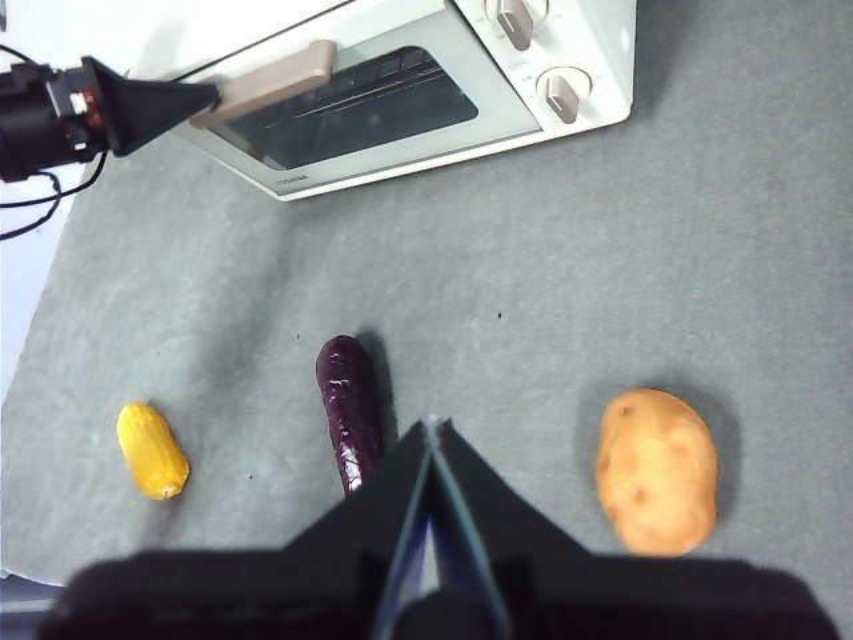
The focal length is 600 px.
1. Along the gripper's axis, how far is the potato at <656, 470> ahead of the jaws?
About 15.6 centimetres.
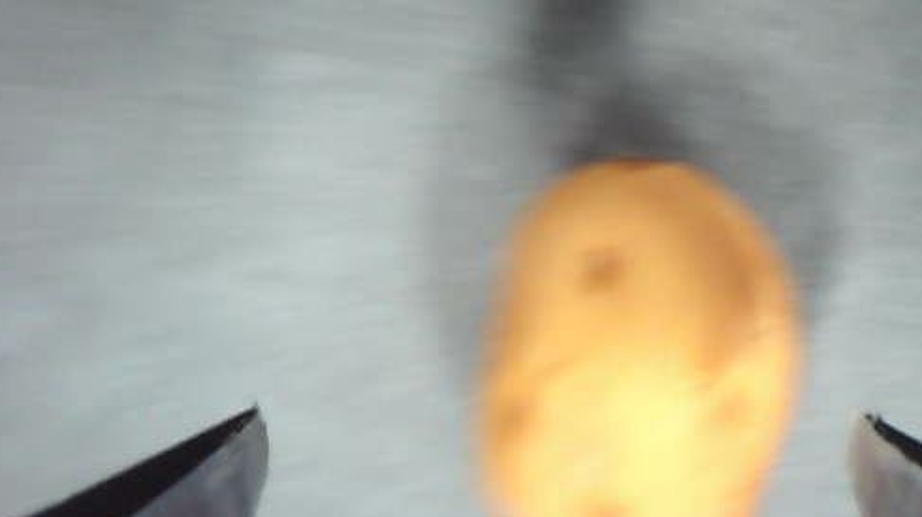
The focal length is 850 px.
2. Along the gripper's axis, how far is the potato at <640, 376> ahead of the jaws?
About 2.4 centimetres.
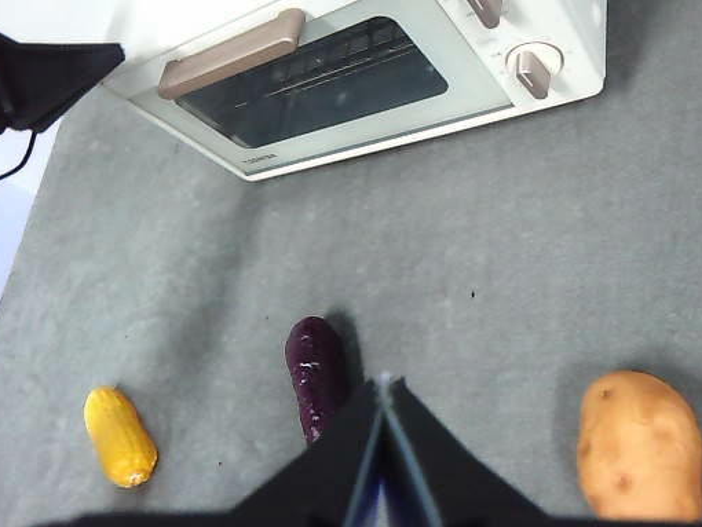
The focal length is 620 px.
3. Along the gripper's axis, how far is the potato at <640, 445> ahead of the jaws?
About 15.3 centimetres.
